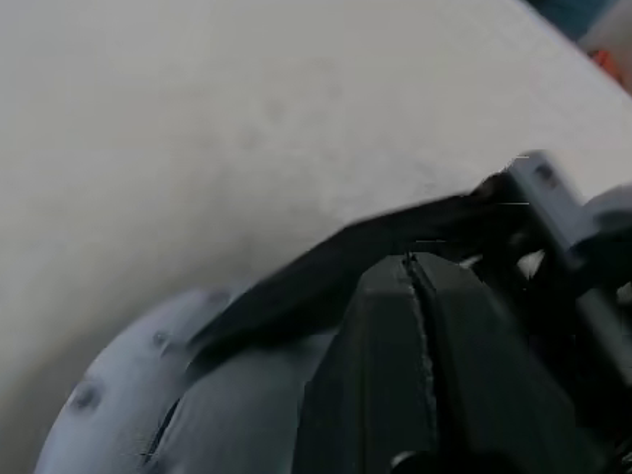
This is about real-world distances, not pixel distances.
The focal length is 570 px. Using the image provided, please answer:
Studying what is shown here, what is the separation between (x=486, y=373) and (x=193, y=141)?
0.571 ft

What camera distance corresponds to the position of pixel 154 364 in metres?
0.138

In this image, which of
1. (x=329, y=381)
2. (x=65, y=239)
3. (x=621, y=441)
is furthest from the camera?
(x=65, y=239)

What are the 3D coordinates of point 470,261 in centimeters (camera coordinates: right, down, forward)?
(3.8, 0.6, 14.0)

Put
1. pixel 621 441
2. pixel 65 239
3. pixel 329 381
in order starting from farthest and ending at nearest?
1. pixel 65 239
2. pixel 621 441
3. pixel 329 381

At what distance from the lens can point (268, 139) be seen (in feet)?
0.774

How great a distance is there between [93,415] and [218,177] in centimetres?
10.5

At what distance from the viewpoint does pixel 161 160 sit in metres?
0.207

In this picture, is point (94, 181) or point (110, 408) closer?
point (110, 408)

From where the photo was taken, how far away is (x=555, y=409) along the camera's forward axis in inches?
2.45

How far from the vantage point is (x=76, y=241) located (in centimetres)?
17.6

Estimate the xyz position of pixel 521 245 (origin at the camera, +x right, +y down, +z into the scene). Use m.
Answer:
(0.049, 0.002, 0.135)

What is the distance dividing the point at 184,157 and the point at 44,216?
0.055m

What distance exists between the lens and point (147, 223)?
19.1cm

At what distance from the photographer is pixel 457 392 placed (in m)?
0.063

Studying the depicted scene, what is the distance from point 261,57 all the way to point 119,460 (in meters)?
0.188

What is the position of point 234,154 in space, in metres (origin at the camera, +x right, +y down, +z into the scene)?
(-0.032, -0.032, 0.224)

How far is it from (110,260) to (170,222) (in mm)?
25

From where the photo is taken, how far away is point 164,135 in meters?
0.212

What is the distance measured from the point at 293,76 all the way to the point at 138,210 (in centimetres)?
10.9

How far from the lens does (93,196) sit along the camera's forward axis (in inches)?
7.37

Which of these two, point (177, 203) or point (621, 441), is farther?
point (177, 203)

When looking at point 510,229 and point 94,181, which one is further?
point 94,181
